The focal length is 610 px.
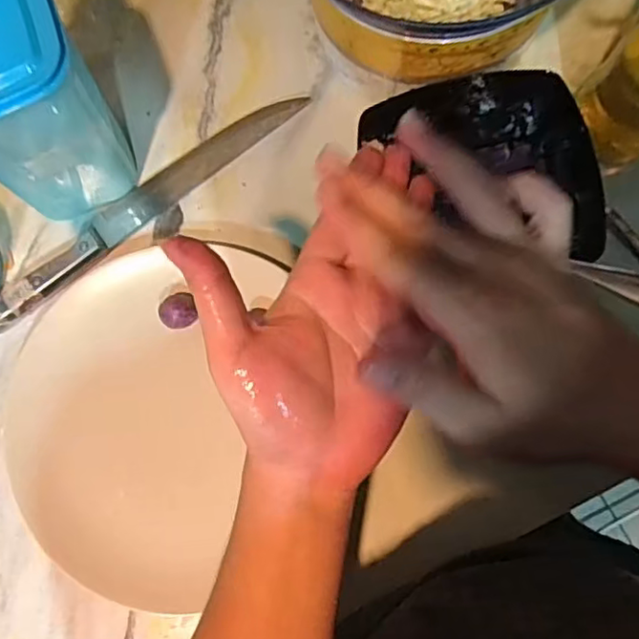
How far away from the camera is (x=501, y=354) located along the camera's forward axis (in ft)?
0.798

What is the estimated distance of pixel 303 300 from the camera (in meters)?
0.278

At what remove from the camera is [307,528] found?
10.98 inches

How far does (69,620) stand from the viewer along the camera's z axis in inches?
15.88

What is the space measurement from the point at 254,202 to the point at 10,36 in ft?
0.635

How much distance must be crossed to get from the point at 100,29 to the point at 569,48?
360 mm

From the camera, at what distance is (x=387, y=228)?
0.879 ft

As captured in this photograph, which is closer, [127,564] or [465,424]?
[465,424]

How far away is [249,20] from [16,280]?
275mm

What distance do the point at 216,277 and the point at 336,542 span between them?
0.453 feet

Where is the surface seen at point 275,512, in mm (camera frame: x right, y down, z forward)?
(-20, 90, 276)

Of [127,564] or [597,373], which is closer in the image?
[597,373]

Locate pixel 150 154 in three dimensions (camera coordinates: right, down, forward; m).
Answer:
(-0.133, -0.128, 0.480)

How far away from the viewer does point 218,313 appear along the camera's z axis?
0.256 meters

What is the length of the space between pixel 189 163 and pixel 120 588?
338mm

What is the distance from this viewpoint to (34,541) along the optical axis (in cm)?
40.8

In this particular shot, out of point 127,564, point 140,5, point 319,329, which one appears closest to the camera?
point 319,329

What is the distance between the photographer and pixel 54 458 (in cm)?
42.6

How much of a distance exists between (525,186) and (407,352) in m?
0.088

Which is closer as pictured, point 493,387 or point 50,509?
point 493,387

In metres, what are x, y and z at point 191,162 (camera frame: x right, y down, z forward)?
(-0.100, -0.120, 0.478)

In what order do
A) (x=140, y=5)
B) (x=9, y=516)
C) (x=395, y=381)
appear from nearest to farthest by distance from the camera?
(x=395, y=381), (x=9, y=516), (x=140, y=5)

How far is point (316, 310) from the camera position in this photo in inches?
10.87
